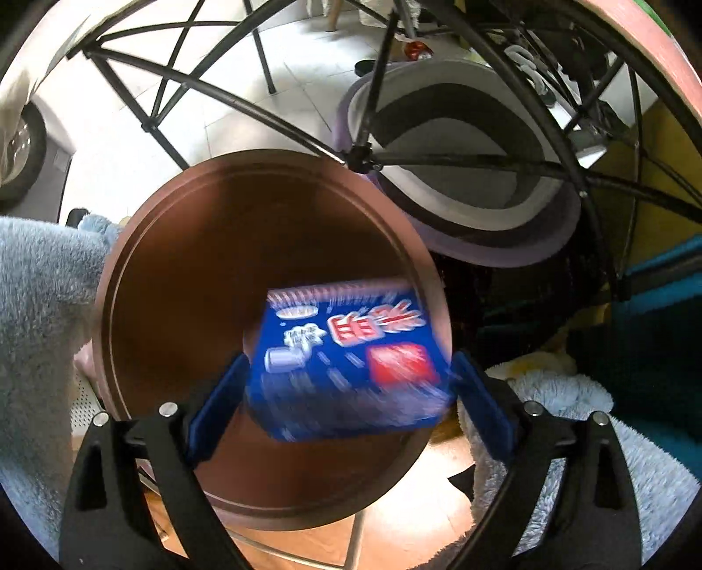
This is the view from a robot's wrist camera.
(1) Report the point-to-point distance between the spot at (243, 385) and the spot at (230, 162). [millimeters] Roughly is fine. Answer in JSON.
Solution: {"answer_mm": 139}
(2) Measure the spot at (164, 268) to the spot at (175, 337), straight line. [millimeters] Roughly is fine. Answer in JSON.
Solution: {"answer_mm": 56}
(3) I want to know how far the spot at (175, 337) is from the camera. [millimeters] Roughly is fine. Answer in JSON.
Solution: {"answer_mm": 181}
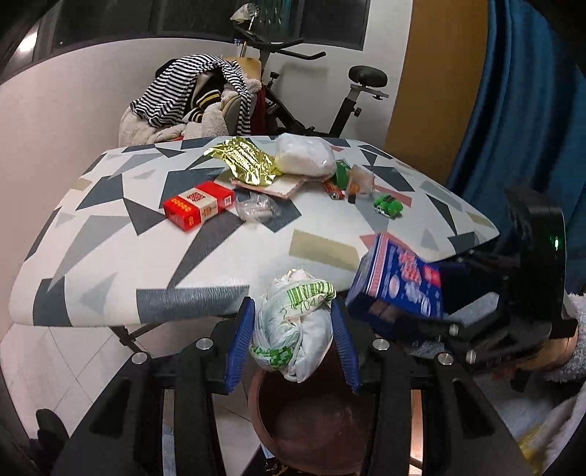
(4) Report the point-to-point distance between the spot at (285, 245) and the spot at (401, 104). [millimeters] Roughly is fine. Answer in JSON.
Solution: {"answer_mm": 756}
(5) Measure the spot at (240, 394) to the spot at (138, 334), straight line. [millimeters] Roughly is fine. Answer in JSON.
Solution: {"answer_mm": 336}
(6) I want to know how far the spot at (314, 245) is from the camera. [millimeters] Roughly is fine. Answer in JSON.
Solution: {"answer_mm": 273}
